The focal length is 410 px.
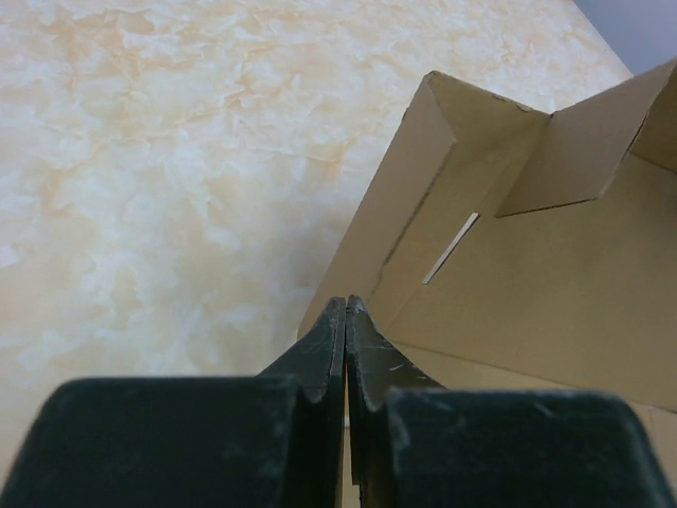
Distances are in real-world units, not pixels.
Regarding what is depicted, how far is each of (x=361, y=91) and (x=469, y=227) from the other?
0.227 meters

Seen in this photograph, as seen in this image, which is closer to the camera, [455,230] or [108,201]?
[455,230]

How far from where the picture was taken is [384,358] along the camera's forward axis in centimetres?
9.0

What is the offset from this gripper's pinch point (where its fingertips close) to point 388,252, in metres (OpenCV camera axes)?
(0.017, -0.020, 0.017)

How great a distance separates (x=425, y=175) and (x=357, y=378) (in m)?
0.094

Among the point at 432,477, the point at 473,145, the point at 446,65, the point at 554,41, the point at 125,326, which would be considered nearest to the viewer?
the point at 432,477

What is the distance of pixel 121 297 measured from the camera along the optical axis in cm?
25.3

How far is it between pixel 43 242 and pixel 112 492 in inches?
10.97

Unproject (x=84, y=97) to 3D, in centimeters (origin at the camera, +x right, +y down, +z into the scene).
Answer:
(-18.9, -11.4, 29.7)

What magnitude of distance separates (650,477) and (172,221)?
292 millimetres

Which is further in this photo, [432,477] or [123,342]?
[123,342]

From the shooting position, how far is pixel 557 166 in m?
0.175

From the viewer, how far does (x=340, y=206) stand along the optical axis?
0.334 metres

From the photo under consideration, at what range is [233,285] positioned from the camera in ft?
0.917

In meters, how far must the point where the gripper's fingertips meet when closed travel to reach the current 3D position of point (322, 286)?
0.101

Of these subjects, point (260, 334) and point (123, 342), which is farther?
point (260, 334)

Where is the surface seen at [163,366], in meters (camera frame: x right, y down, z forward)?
(-0.108, 0.067, 0.246)

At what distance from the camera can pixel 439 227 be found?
22.1cm

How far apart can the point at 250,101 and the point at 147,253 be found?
15.8 centimetres

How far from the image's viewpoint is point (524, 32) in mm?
545

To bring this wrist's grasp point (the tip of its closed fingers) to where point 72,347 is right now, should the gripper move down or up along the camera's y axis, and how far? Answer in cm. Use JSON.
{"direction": "down", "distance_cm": 3.4}

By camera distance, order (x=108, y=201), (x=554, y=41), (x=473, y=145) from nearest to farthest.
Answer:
(x=473, y=145) → (x=108, y=201) → (x=554, y=41)

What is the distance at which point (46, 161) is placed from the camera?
27.1 cm

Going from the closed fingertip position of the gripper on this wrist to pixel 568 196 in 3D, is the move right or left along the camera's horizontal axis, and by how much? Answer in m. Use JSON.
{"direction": "right", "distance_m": 0.088}

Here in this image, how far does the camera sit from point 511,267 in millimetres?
245

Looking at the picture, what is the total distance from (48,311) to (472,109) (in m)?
0.254

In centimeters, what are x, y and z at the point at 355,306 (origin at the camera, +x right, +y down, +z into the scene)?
(0.4, 1.7, 13.3)
